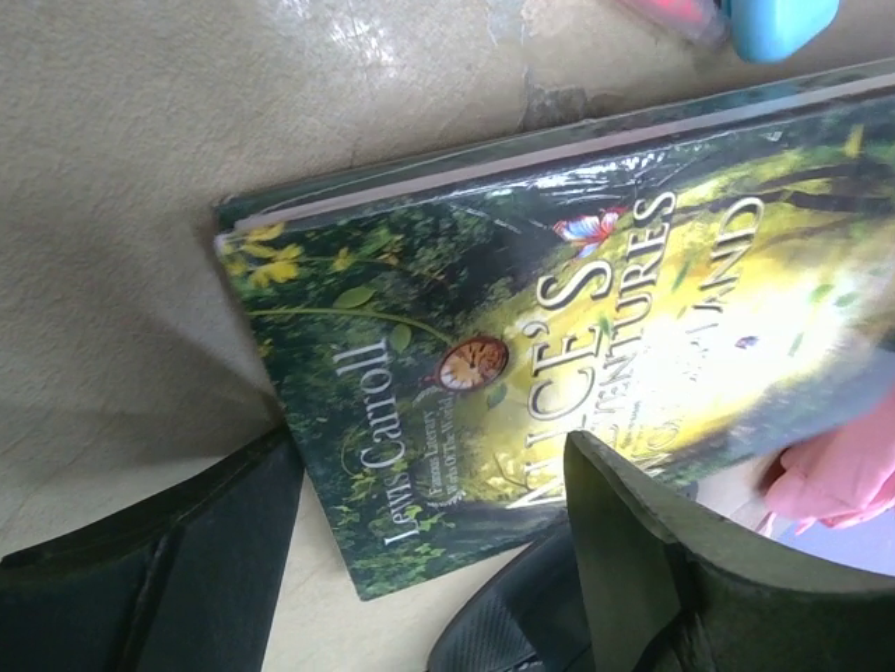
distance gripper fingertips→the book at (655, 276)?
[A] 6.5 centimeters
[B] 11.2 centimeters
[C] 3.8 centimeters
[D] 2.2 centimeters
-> [A]
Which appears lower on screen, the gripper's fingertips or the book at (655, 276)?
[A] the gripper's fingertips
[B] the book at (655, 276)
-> [A]
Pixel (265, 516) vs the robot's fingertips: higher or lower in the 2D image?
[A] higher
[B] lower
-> [B]
